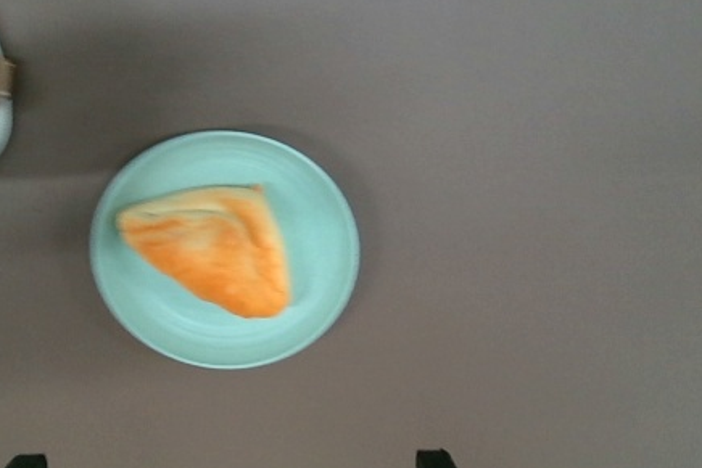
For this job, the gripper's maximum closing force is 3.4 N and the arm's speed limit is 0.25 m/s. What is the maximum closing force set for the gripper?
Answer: 3.4 N
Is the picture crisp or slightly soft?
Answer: Slightly soft and grainy
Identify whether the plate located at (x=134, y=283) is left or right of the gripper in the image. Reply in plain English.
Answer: Horizontally, the plate located at (x=134, y=283) is offset from the gripper to the left.
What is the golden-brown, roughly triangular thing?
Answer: It looks like a piece of baked bread or pastry.
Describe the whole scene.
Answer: A roughly triangular piece of golden-brown bread or pastry sits on a pale mint-green plate on a plain grey-brown surface. Part of another object shows at the left edge, and two dark gripper tips show at the bottom. The right side of the surface is empty.
